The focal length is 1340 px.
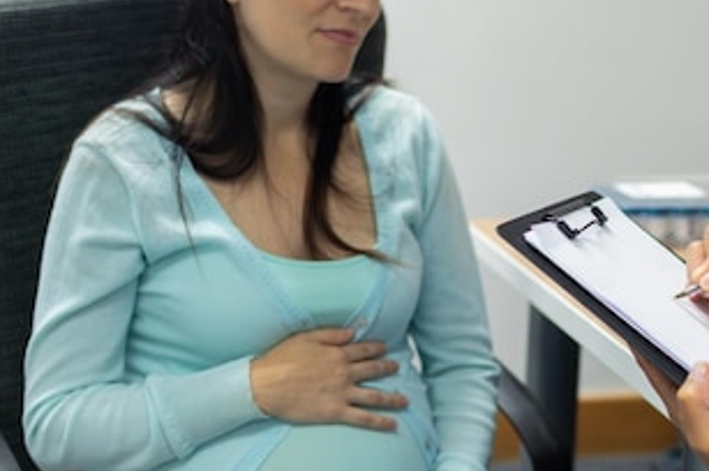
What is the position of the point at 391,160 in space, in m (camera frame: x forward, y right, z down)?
(1.39, 0.04, -0.08)

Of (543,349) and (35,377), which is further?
(543,349)

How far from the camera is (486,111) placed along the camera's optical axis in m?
2.61

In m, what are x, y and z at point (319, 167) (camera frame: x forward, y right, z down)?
(1.35, -0.03, -0.07)

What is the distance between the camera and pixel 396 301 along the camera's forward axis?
132 centimetres

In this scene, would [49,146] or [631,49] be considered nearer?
[49,146]

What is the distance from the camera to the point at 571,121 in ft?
8.70

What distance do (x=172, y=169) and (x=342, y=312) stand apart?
0.21 meters

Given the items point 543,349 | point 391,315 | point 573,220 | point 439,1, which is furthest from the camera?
point 439,1

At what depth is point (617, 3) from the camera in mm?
2612

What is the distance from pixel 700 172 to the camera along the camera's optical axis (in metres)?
2.71

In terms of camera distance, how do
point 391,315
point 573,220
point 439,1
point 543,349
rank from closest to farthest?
point 573,220 < point 391,315 < point 543,349 < point 439,1

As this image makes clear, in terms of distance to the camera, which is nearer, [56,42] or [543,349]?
[56,42]

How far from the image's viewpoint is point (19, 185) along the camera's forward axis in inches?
53.5

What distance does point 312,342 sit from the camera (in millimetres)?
1255

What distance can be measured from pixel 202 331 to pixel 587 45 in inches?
61.6

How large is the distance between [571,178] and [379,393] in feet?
4.83

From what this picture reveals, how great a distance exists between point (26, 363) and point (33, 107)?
0.27m

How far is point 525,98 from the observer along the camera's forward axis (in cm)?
262

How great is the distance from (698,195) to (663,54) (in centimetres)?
108

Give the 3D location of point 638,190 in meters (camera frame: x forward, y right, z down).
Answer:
(1.65, 0.35, -0.05)

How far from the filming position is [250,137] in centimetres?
134

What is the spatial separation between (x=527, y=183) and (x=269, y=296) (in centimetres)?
147
